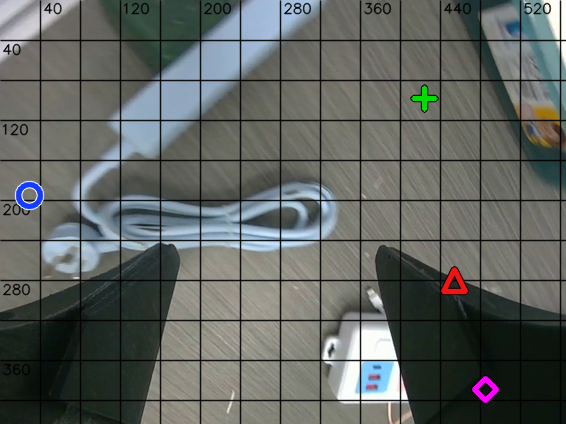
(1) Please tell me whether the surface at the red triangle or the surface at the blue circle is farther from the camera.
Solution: The surface at the blue circle
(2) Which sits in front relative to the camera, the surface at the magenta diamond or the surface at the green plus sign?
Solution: The surface at the magenta diamond
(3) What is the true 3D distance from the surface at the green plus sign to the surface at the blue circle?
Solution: Approximately 32.5 cm
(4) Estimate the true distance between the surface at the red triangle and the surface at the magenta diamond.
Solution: Approximately 3.7 cm
